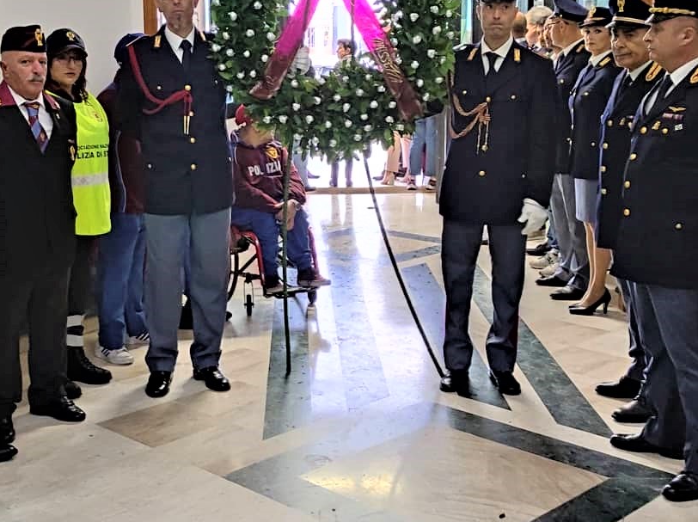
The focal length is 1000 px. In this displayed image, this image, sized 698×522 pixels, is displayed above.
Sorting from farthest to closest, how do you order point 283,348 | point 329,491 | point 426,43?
point 283,348 → point 426,43 → point 329,491

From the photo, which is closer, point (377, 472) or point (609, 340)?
point (377, 472)

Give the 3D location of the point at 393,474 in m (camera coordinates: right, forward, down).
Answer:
(0.16, 3.81, 0.80)

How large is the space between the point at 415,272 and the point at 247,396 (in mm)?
2682

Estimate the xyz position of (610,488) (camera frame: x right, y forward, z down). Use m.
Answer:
(0.94, 3.75, 0.82)

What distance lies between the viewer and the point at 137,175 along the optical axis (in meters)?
4.90

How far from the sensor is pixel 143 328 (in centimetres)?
547

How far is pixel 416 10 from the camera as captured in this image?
14.0 feet

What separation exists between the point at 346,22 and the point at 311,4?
0.71 ft

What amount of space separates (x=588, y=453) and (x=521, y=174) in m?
1.26

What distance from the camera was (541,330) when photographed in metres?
5.89

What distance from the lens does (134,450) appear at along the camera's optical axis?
400 cm

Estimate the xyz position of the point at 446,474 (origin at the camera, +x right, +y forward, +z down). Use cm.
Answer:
(36, 382, 80)

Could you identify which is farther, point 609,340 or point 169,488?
point 609,340

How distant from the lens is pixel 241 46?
14.1 feet

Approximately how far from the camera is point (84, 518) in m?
3.40

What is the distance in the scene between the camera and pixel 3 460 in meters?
3.86

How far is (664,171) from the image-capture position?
3.62m

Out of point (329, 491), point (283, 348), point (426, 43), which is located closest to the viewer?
point (329, 491)

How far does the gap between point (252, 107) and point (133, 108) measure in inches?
26.0

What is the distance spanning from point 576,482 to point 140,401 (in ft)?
6.45

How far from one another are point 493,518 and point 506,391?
4.28 ft

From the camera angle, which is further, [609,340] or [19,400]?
[609,340]
